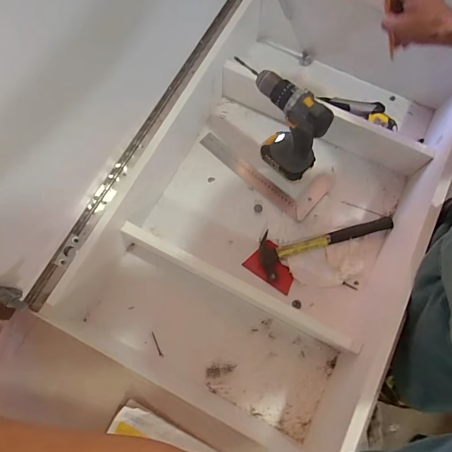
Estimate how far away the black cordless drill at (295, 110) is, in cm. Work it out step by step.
Edges: (234, 58), (333, 114)
True size ≈ 23.5 cm
Size in the image = √((333 − 234)² + (114 − 58)²) = 114 px
Focal length ≈ 350 px
Distance from the camera = focal length × true size / size in the image = 350 × 23.5 / 114 = 72.1 cm
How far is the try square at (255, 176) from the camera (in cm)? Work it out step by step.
Edges: (208, 132), (315, 206)
True size ≈ 30.5 cm
Size in the image = √((315 − 208)² + (206 − 132)²) = 130 px
Distance from the camera = focal length × true size / size in the image = 350 × 30.5 / 130 = 82.1 cm
